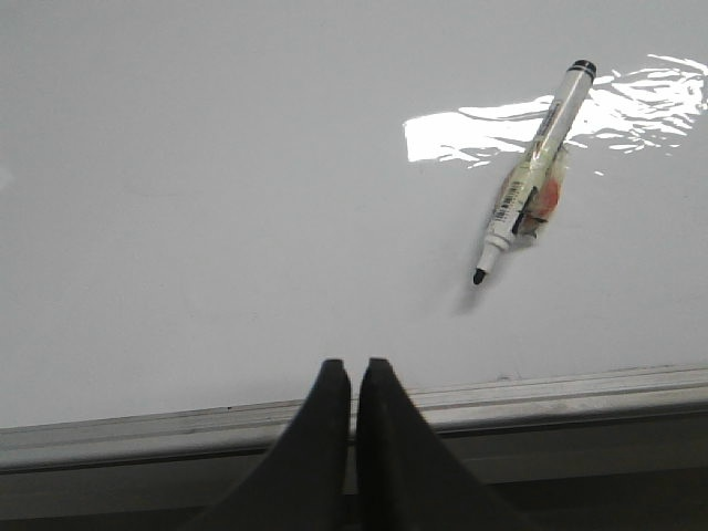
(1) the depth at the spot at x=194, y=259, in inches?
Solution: 12.1 in
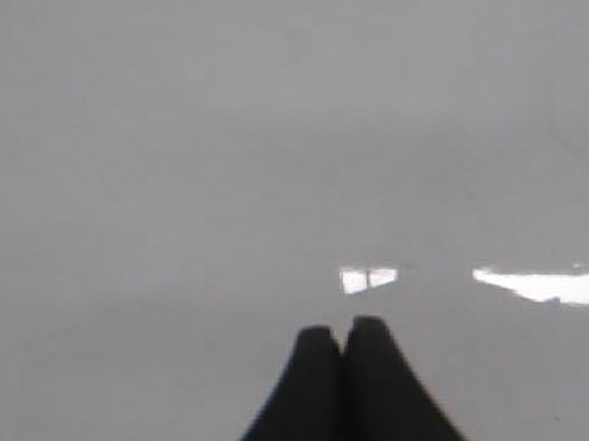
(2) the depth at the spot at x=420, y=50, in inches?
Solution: 11.7 in
